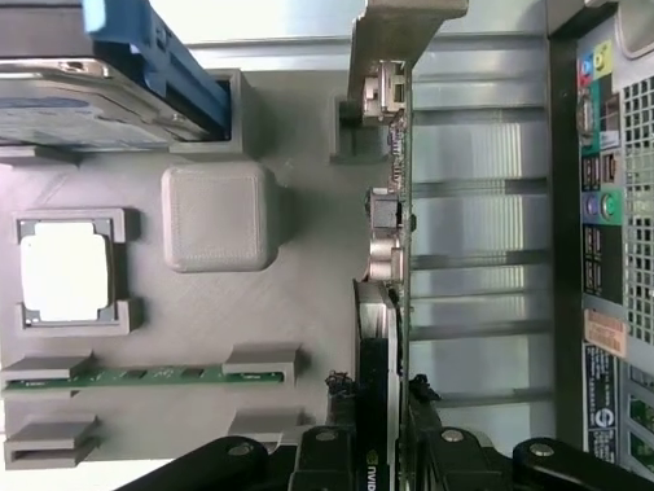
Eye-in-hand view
Please determine how far apart the gpu at pixel (385, 261) and point (153, 29) are. Answer in inches. Write numbers in words.
Answer:
four inches
Does point (430, 213) appear closer to the camera than the gpu at pixel (385, 261) in this picture?
Answer:
no
Point (228, 408) is how far from point (259, 474)? Answer in inches. Write numbers in words.
Answer:
eight inches
In terms of distance from the camera, does point (181, 77) exceed point (228, 408)?
Answer:
no
I'd like the distance from the camera to point (248, 254). Answer in inches. Write numbers in words.
Answer:
five inches
